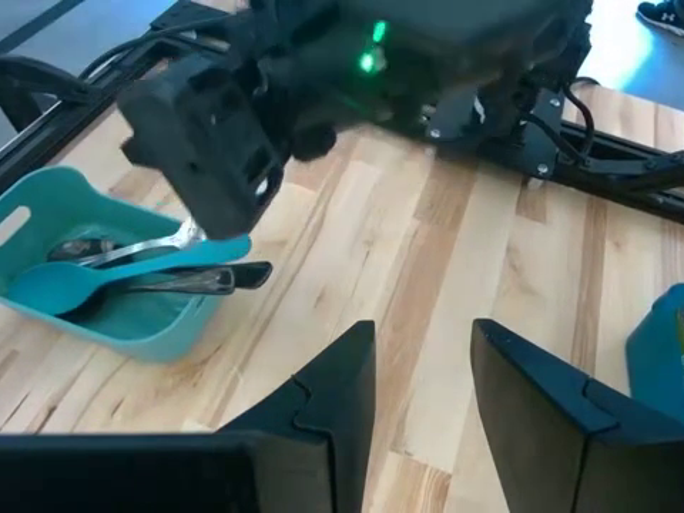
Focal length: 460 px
The along-axis distance from the fingertips to the teal spoon works out to 19.2 cm.
The side of the gripper that the teal spoon is on is the left.
